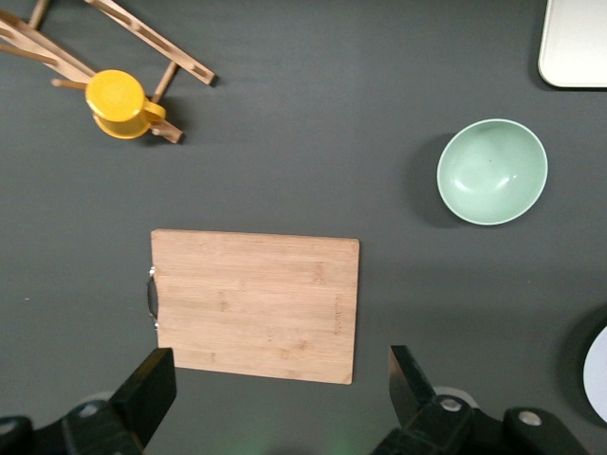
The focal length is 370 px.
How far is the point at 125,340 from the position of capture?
65.0cm

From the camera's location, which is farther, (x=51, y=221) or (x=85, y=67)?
(x=51, y=221)

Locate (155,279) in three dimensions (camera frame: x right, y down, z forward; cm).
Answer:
(-25.1, 7.9, 60.8)

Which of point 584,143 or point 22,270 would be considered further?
point 22,270

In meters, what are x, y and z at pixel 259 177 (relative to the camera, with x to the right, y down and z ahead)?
(-0.072, -0.083, 0.565)

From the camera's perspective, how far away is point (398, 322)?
0.578 metres

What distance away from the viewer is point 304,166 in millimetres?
552

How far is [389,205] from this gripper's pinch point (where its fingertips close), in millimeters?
418

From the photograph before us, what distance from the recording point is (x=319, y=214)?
563mm

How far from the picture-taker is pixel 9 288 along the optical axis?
661 mm

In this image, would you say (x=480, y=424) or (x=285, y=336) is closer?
(x=480, y=424)

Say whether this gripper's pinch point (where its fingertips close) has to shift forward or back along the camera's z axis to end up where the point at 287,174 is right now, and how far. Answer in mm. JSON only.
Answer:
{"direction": "forward", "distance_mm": 394}

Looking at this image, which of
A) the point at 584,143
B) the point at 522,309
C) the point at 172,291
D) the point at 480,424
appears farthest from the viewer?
the point at 172,291

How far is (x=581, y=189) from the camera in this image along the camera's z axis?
1.669ft

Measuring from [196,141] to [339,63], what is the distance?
24.2 centimetres

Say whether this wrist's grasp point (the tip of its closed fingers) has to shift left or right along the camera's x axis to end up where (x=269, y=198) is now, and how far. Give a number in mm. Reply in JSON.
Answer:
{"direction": "left", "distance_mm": 46}

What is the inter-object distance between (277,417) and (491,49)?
0.662m

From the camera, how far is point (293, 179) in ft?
1.832

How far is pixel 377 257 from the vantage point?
564mm

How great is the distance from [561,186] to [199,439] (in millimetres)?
728

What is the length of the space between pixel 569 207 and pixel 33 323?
0.909m

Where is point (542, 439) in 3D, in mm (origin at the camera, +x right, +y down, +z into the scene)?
(58, 51, 89)

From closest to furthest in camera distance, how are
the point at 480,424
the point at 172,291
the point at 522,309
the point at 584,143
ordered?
the point at 480,424
the point at 584,143
the point at 522,309
the point at 172,291

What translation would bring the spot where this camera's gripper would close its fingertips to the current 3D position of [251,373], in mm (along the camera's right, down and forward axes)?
(-82, 177, 454)

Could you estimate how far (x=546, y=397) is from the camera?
571mm

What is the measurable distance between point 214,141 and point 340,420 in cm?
50.5

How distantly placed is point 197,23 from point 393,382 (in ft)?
1.863
